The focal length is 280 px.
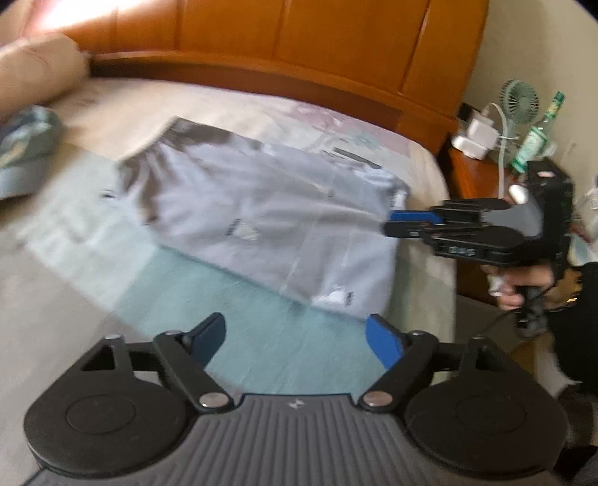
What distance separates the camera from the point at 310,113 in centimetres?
47.2

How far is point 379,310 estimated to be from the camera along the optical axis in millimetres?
222

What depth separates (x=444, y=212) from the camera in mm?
252

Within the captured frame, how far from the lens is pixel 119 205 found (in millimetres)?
265

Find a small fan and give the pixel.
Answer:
(519, 101)

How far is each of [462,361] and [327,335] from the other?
0.476 ft

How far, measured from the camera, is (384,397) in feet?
0.20

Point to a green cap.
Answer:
(22, 149)

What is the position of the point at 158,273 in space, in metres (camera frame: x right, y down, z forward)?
(-0.120, 0.019, 0.222)

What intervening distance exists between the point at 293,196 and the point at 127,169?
0.622 feet

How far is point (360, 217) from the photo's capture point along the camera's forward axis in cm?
28.7

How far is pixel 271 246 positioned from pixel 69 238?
0.725ft

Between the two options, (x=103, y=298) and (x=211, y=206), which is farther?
(x=211, y=206)

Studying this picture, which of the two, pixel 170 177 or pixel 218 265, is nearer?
pixel 218 265

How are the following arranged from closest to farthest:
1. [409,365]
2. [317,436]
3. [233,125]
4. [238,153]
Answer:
[317,436]
[409,365]
[238,153]
[233,125]

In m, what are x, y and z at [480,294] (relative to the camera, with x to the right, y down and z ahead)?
(0.389, 0.089, 0.493)

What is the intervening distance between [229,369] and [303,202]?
0.579ft

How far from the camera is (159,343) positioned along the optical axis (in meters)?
0.08

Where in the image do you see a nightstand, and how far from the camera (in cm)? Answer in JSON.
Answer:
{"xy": [471, 175], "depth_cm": 40.6}

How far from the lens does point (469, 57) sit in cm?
34.2

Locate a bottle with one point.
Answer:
(534, 138)
